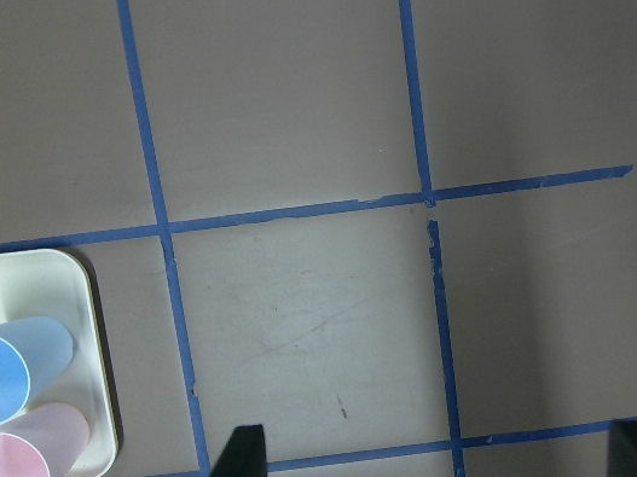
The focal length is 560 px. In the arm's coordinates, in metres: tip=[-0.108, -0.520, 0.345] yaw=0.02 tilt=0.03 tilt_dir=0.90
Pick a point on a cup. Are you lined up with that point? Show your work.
Cup: at (36, 344)
Where the gripper would land: (398, 262)
Offset right in the image ≈ -0.306 m
Offset up in the image ≈ -0.056 m
Image right, in the arm's axes = (cos(yaw), sin(yaw)) = (cos(0.02), sin(0.02)) = (1.000, 0.020)
Image up, in the arm's axes = (-sin(yaw), cos(yaw)) = (-0.020, 1.000)
Move = offset right * image right + offset up * image up = -0.306 * (1.000, 0.020) + (-0.056) * (-0.020, 1.000) = (-0.305, -0.062) m
New position = tip + move = (-0.108, -0.520) + (-0.305, -0.062) = (-0.413, -0.582) m
Length of the move = sqrt((-0.305)^2 + (-0.062)^2) = 0.311 m
Lined up (within 0.02 m)? 0.311 >= 0.02, so no
